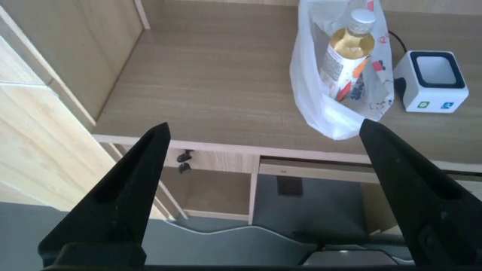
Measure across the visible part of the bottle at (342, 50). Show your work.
Real size ≈ 6.8 cm
Edge pixels: (329, 43), (366, 62)
Apparent size = √((366 - 329)² + (62 - 43)²) = 42 px
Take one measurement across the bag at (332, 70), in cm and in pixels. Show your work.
Real size ≈ 19.0 cm
Edge pixels: (290, 70), (392, 70)
Apparent size = 392 - 290 = 102 px
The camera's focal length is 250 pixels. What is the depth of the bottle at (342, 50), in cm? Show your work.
Distance from the camera = focal length · real size / apparent size = 250 · 6.8 / 42 = 40.5 cm
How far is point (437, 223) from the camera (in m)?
0.08
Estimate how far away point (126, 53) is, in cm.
57.2
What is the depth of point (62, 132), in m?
0.50
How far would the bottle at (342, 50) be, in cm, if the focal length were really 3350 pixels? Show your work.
Distance from the camera = focal length · real size / apparent size = 3350 · 6.8 / 42 = 542.4 cm
